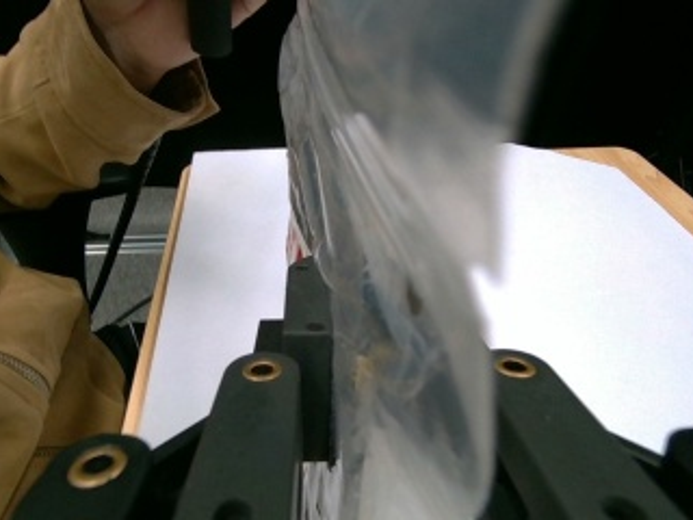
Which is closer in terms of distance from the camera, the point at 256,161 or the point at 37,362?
the point at 37,362

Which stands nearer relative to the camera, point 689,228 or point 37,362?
point 37,362

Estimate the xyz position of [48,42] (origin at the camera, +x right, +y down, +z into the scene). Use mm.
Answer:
(-198, -145, 299)

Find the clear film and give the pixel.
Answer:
[401, 163]

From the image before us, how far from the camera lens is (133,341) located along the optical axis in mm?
459

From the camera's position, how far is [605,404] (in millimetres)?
329

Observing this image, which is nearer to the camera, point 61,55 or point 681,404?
point 61,55

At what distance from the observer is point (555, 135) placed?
1.366 m

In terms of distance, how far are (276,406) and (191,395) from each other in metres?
0.277

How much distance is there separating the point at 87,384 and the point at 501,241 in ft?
1.237

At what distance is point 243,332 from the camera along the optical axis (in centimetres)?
35.9

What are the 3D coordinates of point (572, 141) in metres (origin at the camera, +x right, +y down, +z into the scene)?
(0.649, -0.340, 1.391)

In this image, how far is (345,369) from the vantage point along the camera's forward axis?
0.289ft

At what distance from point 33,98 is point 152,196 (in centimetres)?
136.6

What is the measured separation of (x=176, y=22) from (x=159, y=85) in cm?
6.9

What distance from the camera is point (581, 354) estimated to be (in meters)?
0.359

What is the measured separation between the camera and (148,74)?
0.293 metres

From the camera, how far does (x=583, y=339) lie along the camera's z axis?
37.0 cm
